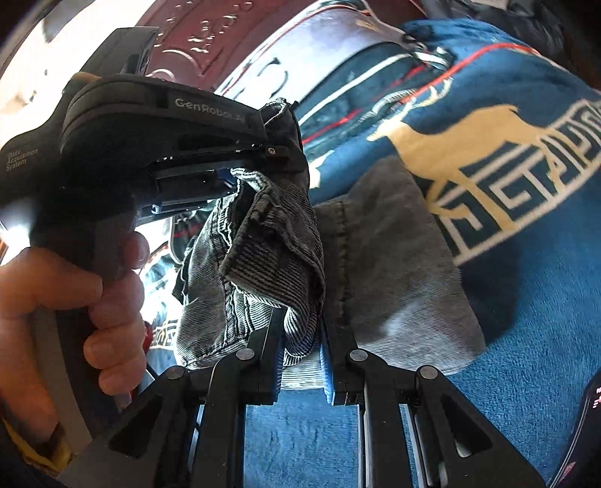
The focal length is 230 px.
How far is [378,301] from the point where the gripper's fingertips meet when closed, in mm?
48

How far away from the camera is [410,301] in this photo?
11.6 cm

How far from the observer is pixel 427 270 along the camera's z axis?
11.6cm

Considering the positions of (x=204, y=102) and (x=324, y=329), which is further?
(x=324, y=329)

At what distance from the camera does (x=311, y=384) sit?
134 millimetres

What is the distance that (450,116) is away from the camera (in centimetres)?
17.0

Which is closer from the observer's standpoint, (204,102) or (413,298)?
(204,102)

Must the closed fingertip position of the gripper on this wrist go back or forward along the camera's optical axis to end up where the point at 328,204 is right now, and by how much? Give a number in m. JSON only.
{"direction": "forward", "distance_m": 0.077}

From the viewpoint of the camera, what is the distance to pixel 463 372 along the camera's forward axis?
3.47 inches

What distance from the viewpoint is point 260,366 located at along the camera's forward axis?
0.07 meters

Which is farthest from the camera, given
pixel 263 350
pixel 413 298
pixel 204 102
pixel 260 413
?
pixel 260 413

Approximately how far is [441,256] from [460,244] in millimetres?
36

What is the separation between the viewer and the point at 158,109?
45 mm

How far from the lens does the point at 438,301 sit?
0.10m

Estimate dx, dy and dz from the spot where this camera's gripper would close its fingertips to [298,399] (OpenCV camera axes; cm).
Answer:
(-0.1, 8.2, 2.7)

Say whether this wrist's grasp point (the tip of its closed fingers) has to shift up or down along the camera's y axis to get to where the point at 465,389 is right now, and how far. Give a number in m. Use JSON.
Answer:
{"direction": "down", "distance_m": 0.038}

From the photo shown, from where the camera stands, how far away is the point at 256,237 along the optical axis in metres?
0.10

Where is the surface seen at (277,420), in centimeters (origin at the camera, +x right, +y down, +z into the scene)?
(-1.7, 14.3, 15.5)

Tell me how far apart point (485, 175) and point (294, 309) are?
0.565ft

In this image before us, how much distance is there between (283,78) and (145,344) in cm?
71.8

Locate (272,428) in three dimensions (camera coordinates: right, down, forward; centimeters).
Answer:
(-2.2, 15.1, 15.3)

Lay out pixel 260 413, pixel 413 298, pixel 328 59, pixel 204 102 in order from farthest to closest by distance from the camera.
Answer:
pixel 328 59 → pixel 260 413 → pixel 413 298 → pixel 204 102

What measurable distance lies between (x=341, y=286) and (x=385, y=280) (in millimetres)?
36

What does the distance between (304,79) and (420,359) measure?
0.41 m

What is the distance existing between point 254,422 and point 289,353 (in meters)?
0.13

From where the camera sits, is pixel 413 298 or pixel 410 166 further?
pixel 410 166

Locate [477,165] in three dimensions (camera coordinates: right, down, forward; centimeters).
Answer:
(14.6, -6.9, 13.6)
